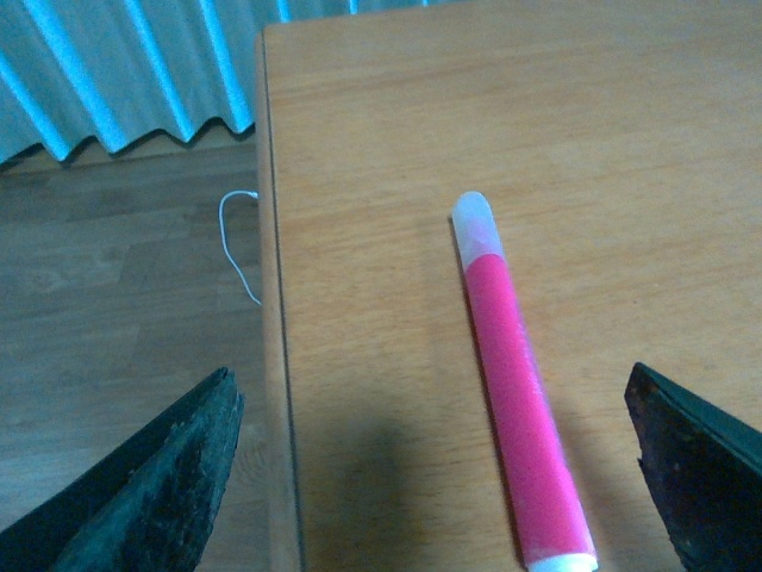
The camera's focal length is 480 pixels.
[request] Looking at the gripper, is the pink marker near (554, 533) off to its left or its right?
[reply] right
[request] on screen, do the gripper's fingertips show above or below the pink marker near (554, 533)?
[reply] above
